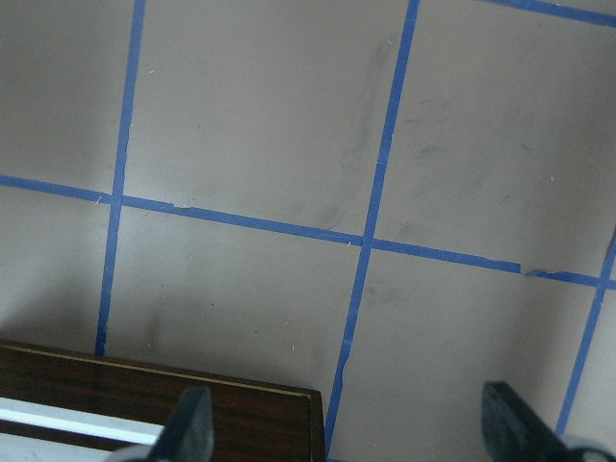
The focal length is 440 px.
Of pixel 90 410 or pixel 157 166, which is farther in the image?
pixel 157 166

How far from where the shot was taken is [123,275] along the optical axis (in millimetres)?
441

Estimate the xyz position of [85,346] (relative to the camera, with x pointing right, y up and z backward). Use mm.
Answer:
(-232, -121, -451)

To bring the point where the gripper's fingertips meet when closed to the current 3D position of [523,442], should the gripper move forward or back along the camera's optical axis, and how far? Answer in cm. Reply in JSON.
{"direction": "back", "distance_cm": 4.3}

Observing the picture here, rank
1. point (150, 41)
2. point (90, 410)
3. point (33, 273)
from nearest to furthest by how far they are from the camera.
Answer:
1. point (90, 410)
2. point (150, 41)
3. point (33, 273)

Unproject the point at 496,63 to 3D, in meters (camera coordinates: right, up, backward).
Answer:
(0.169, 0.153, -0.412)

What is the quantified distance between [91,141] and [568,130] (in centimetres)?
45.3

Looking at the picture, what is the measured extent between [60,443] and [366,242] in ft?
0.97

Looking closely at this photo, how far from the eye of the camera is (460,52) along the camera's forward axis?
1.347 feet

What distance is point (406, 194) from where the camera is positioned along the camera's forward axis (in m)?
0.43

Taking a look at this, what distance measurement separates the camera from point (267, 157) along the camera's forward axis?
0.42 meters

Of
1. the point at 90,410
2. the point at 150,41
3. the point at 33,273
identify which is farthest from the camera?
the point at 33,273

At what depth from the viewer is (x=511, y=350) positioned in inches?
17.92

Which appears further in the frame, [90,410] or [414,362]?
[414,362]

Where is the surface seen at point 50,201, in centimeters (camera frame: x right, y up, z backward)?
(-25.5, 2.6, -42.9)

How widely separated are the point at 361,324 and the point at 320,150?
0.585 feet

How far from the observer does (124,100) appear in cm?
41.6

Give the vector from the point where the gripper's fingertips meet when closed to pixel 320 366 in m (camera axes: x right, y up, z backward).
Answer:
(-0.003, -0.082, -0.296)

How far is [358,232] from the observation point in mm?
436

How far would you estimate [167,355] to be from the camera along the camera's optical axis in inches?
17.83

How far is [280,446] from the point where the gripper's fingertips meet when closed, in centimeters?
23.7

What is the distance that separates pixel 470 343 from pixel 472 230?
116 millimetres

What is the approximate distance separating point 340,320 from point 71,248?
275mm

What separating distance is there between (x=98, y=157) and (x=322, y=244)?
0.756ft

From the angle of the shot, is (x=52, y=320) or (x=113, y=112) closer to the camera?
(x=113, y=112)

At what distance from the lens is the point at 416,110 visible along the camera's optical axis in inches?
16.47

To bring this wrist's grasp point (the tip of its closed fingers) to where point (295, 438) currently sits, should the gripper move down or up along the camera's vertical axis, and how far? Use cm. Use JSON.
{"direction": "down", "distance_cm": 11.9}
